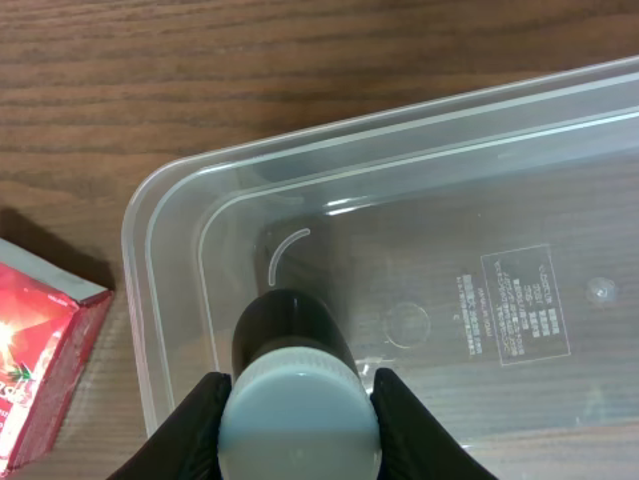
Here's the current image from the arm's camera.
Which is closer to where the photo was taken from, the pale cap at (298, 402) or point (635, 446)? the pale cap at (298, 402)
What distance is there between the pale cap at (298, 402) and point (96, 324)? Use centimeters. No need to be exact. 16 cm
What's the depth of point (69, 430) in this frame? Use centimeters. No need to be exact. 20 cm
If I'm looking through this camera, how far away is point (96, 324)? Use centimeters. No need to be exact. 20 cm
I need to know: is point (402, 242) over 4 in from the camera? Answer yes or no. yes
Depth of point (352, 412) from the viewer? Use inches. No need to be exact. 3 in
